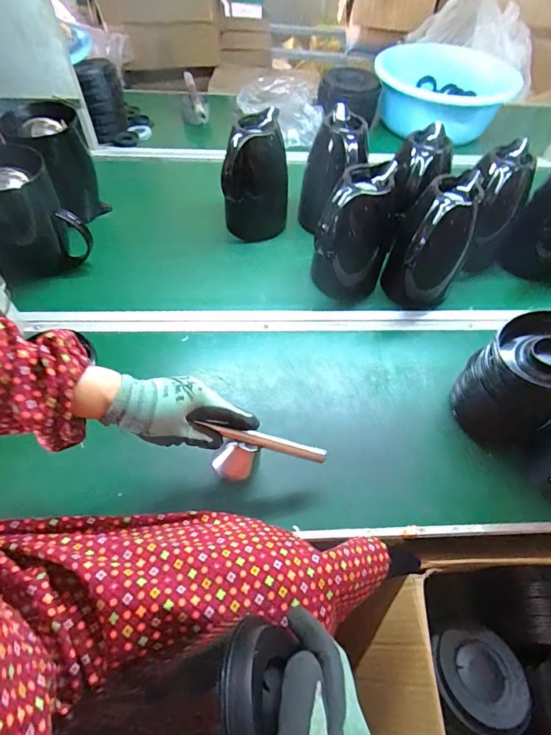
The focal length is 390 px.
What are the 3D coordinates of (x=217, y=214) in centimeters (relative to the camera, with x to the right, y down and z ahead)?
(-13.2, -34.6, 87.8)

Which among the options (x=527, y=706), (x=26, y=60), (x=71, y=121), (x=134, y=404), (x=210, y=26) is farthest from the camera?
(x=210, y=26)

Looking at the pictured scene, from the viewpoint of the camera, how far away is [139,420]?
0.392 metres

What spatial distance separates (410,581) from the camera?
1.640 ft

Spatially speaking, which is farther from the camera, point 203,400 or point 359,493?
point 359,493

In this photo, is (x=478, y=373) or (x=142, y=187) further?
(x=142, y=187)

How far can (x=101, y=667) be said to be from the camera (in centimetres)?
32.0

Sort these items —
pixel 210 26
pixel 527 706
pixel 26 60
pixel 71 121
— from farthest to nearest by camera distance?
1. pixel 210 26
2. pixel 26 60
3. pixel 71 121
4. pixel 527 706

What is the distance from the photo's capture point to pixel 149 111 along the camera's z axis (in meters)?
1.070

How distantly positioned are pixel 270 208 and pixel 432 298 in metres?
0.403

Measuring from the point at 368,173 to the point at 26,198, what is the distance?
0.536 metres

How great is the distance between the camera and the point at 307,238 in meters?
0.815

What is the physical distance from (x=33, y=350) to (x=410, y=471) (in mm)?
489

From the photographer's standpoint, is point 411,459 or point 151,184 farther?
point 151,184

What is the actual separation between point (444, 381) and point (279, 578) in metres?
0.420

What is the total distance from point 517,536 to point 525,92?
1726 millimetres

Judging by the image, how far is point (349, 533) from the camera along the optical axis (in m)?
0.488

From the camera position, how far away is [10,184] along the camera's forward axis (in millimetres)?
600

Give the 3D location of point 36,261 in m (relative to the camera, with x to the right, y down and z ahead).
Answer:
(-0.448, -0.198, 0.725)

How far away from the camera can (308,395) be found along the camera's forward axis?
0.600 metres

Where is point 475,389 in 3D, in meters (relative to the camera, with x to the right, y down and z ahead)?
(0.290, 0.032, 0.563)

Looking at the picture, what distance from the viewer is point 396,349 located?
2.168 feet

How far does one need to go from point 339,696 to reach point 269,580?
12.2cm
